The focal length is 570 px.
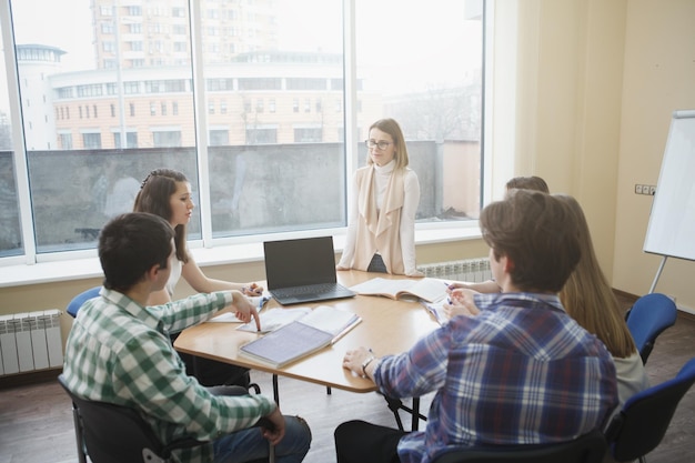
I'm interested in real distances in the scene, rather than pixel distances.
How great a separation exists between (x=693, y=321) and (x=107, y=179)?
460cm

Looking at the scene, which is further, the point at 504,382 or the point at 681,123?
the point at 681,123

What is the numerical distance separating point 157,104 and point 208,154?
50cm

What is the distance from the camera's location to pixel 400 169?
3.27 meters

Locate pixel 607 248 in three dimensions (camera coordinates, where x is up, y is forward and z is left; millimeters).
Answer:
(-154, 5270, -2409)

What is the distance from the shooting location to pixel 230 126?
4.33 m

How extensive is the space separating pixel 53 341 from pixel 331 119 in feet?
8.49

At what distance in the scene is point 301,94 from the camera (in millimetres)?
4520

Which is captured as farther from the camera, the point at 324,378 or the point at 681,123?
the point at 681,123

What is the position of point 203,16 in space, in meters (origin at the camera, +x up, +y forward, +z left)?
(1.56, 4.13, 1.04)

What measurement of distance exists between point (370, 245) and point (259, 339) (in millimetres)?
1290

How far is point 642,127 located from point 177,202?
4.13m

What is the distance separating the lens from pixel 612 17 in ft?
16.2

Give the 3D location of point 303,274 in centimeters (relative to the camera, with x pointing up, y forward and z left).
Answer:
(-20, 269, 21)

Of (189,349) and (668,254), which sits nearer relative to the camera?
(189,349)

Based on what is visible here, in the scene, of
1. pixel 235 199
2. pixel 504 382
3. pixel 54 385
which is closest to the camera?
pixel 504 382

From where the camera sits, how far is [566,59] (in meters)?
4.83

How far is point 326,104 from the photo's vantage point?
4.63 m

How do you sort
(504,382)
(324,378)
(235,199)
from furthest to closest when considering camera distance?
(235,199)
(324,378)
(504,382)

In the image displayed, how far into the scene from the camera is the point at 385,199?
3.22 meters

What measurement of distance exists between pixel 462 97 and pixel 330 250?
2861mm

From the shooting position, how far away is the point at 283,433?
1759mm

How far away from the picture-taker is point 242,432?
1800 millimetres
